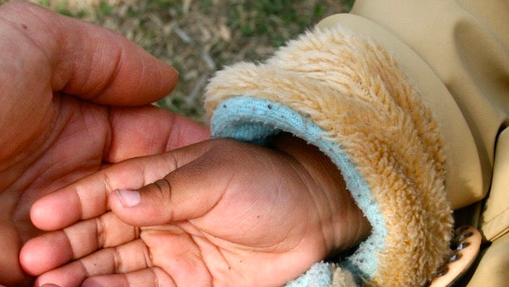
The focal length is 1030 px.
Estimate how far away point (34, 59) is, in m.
0.307
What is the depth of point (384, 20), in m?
0.347
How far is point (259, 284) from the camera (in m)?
0.331
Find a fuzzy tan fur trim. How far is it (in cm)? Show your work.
Location: (365, 137)
Edges: (294, 40), (445, 257)
Size in the image = √((445 - 294)² + (257 - 40)²) = 264 px
Physical size ≈ 8.2 cm
Depth = focal length · physical size / size in the image = 1030 · 8.2 / 264 = 32.0 cm
